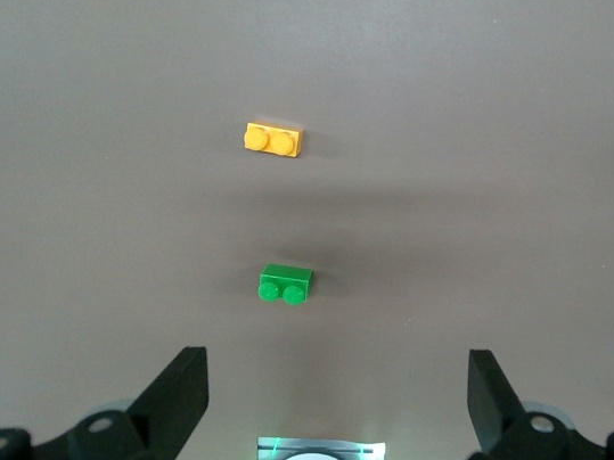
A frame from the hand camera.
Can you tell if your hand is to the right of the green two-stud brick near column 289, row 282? yes
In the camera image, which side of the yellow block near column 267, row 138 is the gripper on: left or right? right
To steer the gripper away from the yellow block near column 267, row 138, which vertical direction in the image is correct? down
